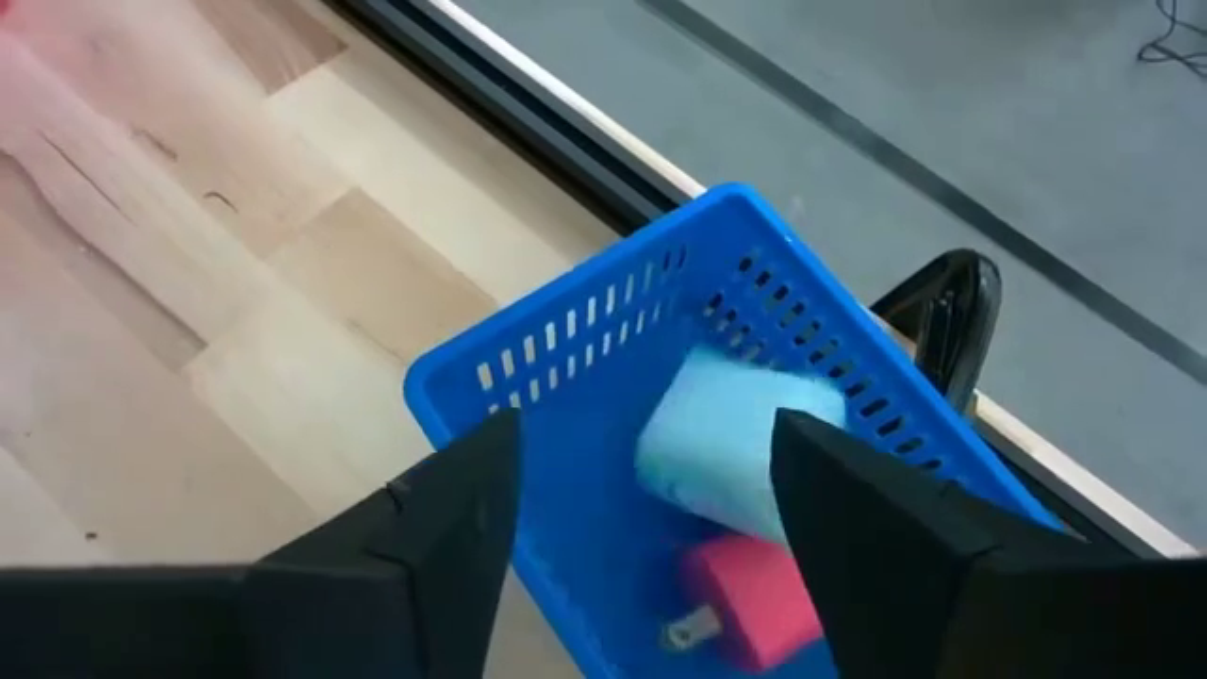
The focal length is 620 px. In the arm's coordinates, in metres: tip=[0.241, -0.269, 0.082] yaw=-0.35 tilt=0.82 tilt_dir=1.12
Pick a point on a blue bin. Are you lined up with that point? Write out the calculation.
Blue bin: at (713, 280)
Where the gripper would land if lowered vertically: (606, 526)
Error right in the image ≈ 0.031 m
Error up in the image ≈ 0.072 m
Image right, in the arm's axes = (cos(yaw), sin(yaw)) = (cos(-0.35), sin(-0.35)) = (0.939, -0.343)
Image up, in the arm's axes = (-sin(yaw), cos(yaw)) = (0.343, 0.939)
Move = error right × image right + error up × image up = 0.031 × (0.939, -0.343) + 0.072 × (0.343, 0.939) = (0.054, 0.057) m
Goal = tip + move = (0.241, -0.269) + (0.054, 0.057) = (0.295, -0.212) m
Length of the move = √(0.054² + 0.057²) = 0.079 m
Lined up (within 0.02 m)? 0.079 ≥ 0.02, so no
